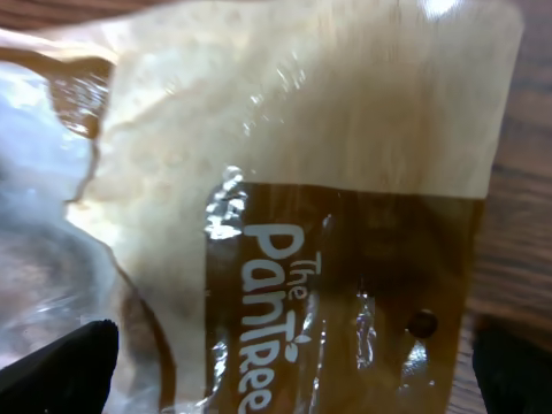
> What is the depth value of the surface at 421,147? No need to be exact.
87 mm
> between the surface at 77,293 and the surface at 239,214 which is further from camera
the surface at 77,293
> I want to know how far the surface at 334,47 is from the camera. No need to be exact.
86 mm
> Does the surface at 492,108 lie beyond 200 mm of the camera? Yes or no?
no
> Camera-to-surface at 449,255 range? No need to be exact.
92 mm
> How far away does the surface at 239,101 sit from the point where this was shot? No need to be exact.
93 mm
